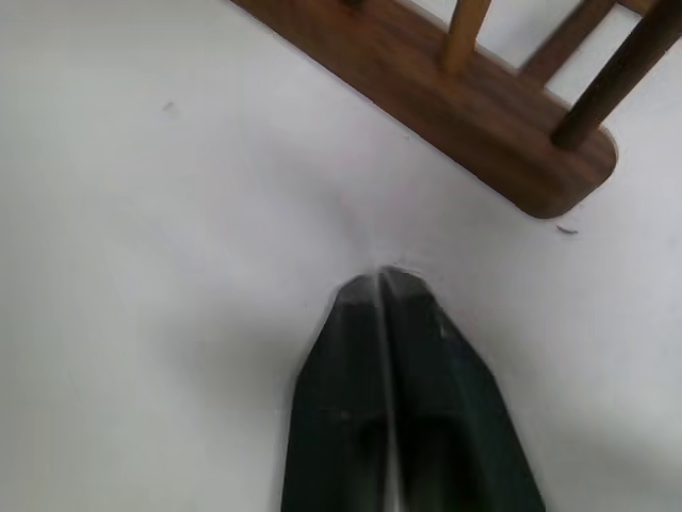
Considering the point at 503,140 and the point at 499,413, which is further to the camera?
the point at 503,140

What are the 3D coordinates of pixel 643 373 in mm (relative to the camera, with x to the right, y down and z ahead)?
(77, 30, 105)

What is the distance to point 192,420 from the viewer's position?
9.7cm

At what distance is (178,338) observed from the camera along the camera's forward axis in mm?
106

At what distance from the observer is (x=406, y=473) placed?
2.66 inches

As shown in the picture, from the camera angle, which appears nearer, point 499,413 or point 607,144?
point 499,413

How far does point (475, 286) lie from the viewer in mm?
113

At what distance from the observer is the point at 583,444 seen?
97 mm

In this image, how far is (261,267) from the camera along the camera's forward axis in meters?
0.11

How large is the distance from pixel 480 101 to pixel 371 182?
0.119 ft

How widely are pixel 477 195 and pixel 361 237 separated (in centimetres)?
3.7

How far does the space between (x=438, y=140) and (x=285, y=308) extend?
0.07 m

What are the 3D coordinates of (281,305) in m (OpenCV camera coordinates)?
(-0.014, 0.013, 0.109)

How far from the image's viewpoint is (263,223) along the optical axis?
0.12 m

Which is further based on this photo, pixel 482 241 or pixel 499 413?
pixel 482 241

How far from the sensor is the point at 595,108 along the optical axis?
93 millimetres

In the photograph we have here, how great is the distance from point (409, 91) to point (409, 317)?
0.245 feet

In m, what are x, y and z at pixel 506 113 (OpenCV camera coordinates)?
(0.045, -0.038, 0.111)

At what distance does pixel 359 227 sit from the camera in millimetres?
118

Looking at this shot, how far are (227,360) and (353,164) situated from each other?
0.213 ft

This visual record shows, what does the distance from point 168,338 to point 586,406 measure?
0.10 m
